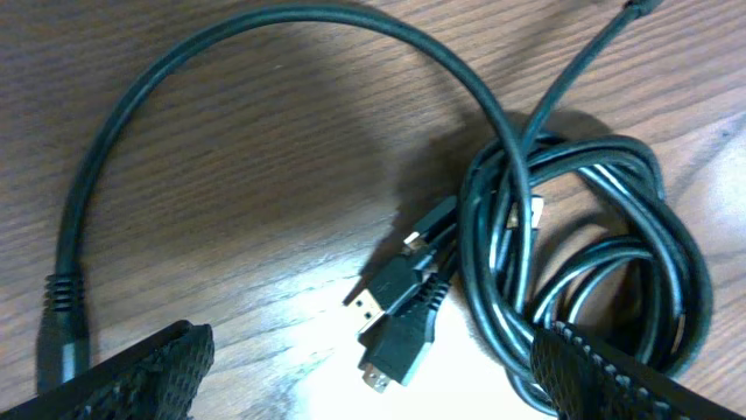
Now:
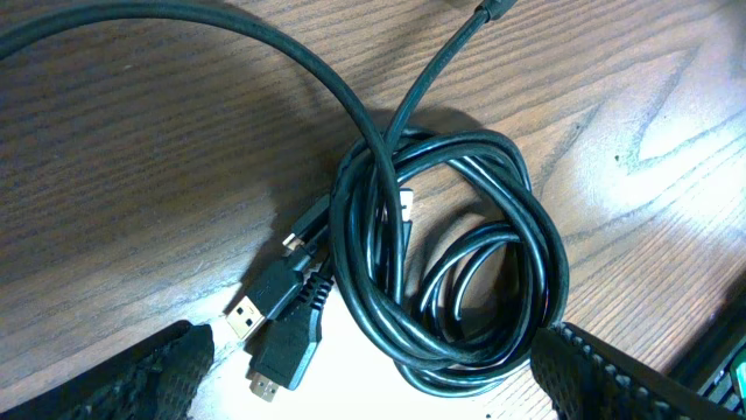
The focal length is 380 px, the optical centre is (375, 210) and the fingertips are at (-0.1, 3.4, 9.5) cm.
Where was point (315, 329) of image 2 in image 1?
[430, 329]
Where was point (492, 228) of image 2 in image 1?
[617, 242]
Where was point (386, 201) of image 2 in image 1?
[516, 205]
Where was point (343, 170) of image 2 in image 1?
[473, 172]
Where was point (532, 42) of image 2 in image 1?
[678, 38]
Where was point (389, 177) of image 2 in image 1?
[522, 180]
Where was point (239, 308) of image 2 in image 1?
[358, 301]
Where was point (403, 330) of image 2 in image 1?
[522, 339]
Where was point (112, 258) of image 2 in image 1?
[253, 243]
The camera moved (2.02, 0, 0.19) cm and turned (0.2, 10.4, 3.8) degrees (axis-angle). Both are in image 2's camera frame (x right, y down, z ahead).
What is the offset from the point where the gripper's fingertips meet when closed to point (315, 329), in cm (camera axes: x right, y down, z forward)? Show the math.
In image 1: (430, 329)
Lens distortion: small
With the camera's turn undone = (430, 329) rotated by (-0.2, -10.4, -3.8) degrees = (368, 327)
Disparity in x = 368 − 315 = 53 px
Pixels from centre = 368 − 375 = -7 px
Depth = (focal length × move right − pixels from centre × move ahead) / disparity = (380 × 2.02 − (-7) × 0.19) / 53 = (767.6 − (-1.33)) / 53 = 768.93 / 53 = 14.5 cm
Right of the camera = (x − centre x) × depth / focal length = (315 − 375) × 14.5 / 380 = -2.3 cm
Down from the camera = (y − centre y) × depth / focal length = (329 − 210) × 14.5 / 380 = 4.5 cm
From the fingertips = (right, down, depth) − fingertips = (-2.3, 4.5, 14.5) − (-0.1, 3.4, 9.5) = (-2.2, 1.1, 5.0) cm
If I closed now, would that point be between the fingertips? no
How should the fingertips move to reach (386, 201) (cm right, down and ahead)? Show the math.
In image 1: (516, 205)
Lens distortion: small
With the camera's turn undone = (516, 205) rotated by (-0.2, -10.4, -3.8) degrees = (441, 200)
Disparity in x = 441 − 386 = 55 px
Pixels from centre = 441 − 375 = 66 px
Depth = (focal length × move right − pixels from centre × move ahead) / disparity = (380 × 2.02 − 66 × 0.19) / 55 = (767.6 − 12.54) / 55 = 755.06 / 55 = 13.7 cm
Right of the camera = (x − centre x) × depth / focal length = (386 − 375) × 13.7 / 380 = 0.4 cm
Down from the camera = (y − centre y) × depth / focal length = (201 − 210) × 13.7 / 380 = -0.3 cm
From the fingertips = (right, down, depth) − fingertips = (0.4, -0.3, 13.7) − (-0.1, 3.4, 9.5) = (0.5, -3.7, 4.2) cm
If I closed now, would that point be between the fingertips? no
